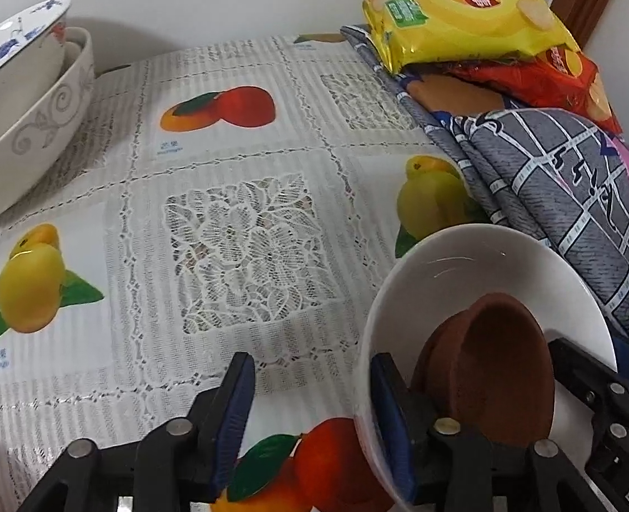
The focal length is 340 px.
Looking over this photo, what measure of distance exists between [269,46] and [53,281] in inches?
10.44

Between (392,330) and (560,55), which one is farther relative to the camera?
(560,55)

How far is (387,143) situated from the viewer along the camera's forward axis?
0.717 ft

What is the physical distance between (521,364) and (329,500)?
9.9cm

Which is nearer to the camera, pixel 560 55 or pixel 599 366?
pixel 599 366

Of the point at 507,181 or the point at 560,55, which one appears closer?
the point at 507,181

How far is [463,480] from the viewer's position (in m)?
0.06

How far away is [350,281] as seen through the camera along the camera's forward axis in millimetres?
169

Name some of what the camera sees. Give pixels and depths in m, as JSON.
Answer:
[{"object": "brown clay dish", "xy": [501, 373], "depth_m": 0.120}, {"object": "white bowl", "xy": [484, 267], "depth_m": 0.131}]

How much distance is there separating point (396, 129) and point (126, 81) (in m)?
0.23

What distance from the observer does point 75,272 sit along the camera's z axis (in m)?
0.15

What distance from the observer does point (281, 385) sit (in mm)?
142

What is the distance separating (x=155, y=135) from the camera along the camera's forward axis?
0.669ft

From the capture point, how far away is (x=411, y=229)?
0.19 meters

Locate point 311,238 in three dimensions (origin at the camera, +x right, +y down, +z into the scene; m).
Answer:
(-0.002, -0.009, 0.178)

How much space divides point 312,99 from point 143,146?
0.412 feet

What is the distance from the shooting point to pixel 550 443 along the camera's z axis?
0.06m

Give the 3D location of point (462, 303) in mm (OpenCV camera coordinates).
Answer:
(63, 19, 135)
